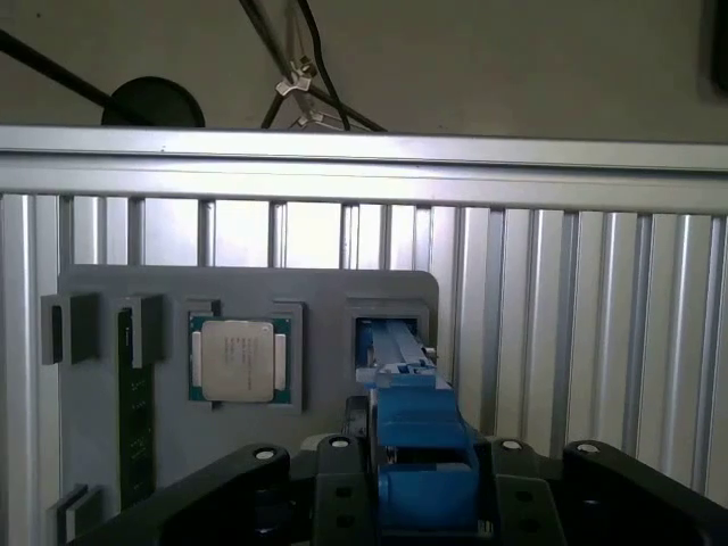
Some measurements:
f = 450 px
Quick one: depth of the memory stick at (134, 422)?
1) 22.9 cm
2) 11.9 cm
3) 44.1 cm
4) 84.9 cm
=> 1
Need depth of the silver square chip at (237, 360) from the camera.
1) 22.9 cm
2) 15.6 cm
=> 1
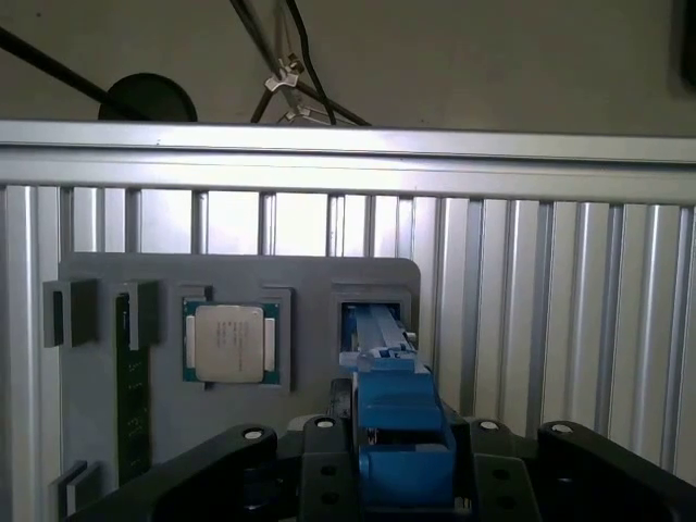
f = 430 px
Quick one: depth of the grey fixture at (310, 287)?
1) 24.1 cm
2) 16.9 cm
3) 11.9 cm
4) 34.4 cm
=> 1
Need depth of point (519, 119) from the camera.
1) 104.1 cm
2) 182.4 cm
=> 1
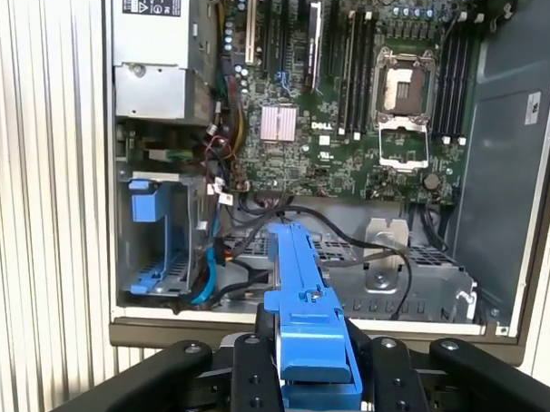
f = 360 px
Quick one: depth of the motherboard at (344, 95)?
1) 46.0 cm
2) 89.9 cm
3) 176.0 cm
=> 1
Need depth of point (477, 18) from the camera.
1) 77.6 cm
2) 43.4 cm
=> 2
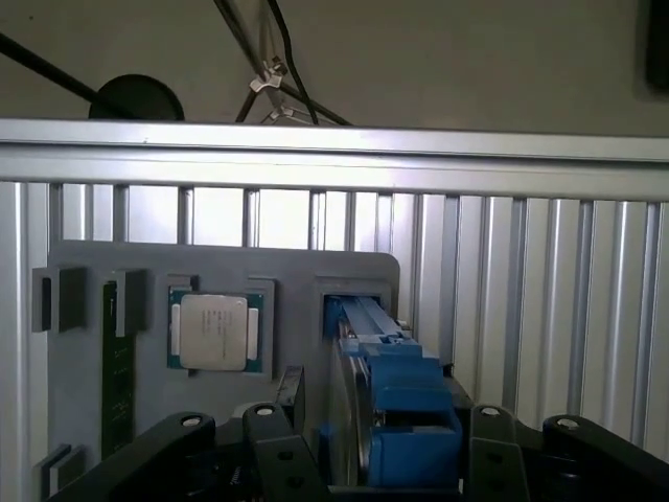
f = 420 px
Quick one: depth of the green memory stick at (115, 367)?
1) 22.4 cm
2) 45.9 cm
=> 1
Need depth of the square silver chip at (214, 332) from the camera.
1) 6.2 cm
2) 3.2 cm
3) 22.8 cm
4) 11.9 cm
=> 3
